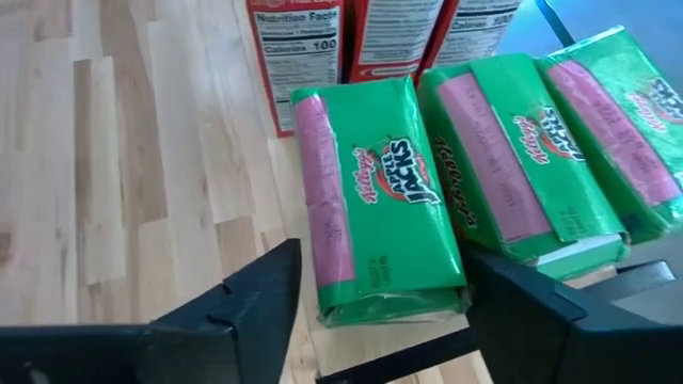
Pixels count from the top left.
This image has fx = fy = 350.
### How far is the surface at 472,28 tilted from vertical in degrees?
0

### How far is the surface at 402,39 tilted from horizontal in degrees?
87

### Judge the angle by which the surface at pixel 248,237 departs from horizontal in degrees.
0

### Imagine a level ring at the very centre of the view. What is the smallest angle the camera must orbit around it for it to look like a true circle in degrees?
22

